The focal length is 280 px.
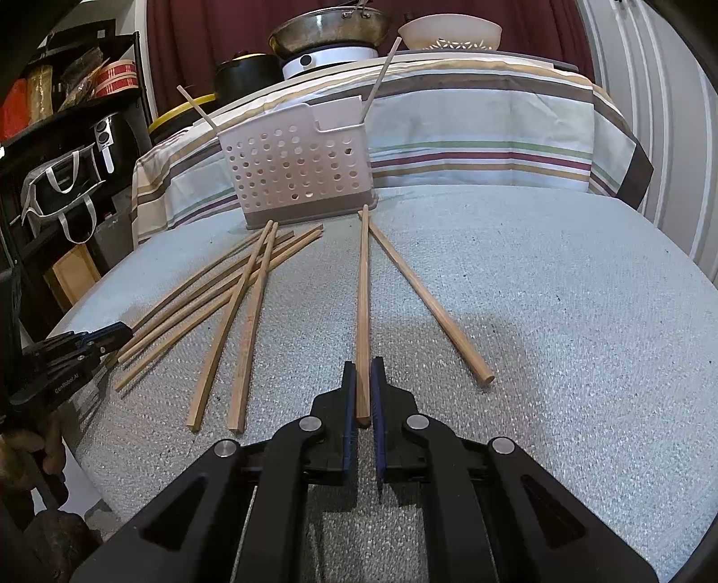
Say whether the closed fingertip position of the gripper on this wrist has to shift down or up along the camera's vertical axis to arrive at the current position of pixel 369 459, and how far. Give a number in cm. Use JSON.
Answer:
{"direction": "down", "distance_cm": 2.7}

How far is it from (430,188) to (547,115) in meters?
0.273

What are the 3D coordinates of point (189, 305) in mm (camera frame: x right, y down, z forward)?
(-159, 2, 218)

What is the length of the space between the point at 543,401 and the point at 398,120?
18.50 inches

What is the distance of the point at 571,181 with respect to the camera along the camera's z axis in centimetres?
34.0

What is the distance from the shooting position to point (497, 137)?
370 millimetres

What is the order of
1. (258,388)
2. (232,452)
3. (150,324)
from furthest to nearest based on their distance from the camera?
(150,324) > (258,388) > (232,452)

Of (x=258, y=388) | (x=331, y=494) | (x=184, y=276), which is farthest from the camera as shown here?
(x=184, y=276)

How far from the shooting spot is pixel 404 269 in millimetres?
193

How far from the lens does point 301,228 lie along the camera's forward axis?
31.2 cm

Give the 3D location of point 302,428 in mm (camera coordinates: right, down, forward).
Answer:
(-17, 37, 74)

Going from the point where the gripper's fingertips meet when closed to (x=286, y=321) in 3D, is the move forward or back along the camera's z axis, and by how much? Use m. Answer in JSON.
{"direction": "forward", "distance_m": 0.048}

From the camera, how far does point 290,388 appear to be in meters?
0.134

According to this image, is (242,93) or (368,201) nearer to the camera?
(368,201)

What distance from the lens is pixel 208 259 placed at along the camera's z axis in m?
0.295

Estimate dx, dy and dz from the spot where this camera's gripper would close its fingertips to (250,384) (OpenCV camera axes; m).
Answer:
(-0.063, 0.009, 0.010)

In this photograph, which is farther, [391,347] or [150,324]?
[150,324]

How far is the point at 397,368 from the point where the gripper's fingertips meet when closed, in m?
0.018

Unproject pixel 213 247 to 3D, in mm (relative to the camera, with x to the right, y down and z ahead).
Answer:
(-198, -74, 326)

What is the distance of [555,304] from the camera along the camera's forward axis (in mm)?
143

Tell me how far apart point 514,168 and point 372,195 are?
28.9cm

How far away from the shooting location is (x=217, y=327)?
18.3cm

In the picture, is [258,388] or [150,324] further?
[150,324]

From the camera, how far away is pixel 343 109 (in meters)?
0.291

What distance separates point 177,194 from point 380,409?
2.564 feet

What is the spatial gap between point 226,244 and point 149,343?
17.9 centimetres

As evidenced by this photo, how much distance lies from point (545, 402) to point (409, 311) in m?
0.094
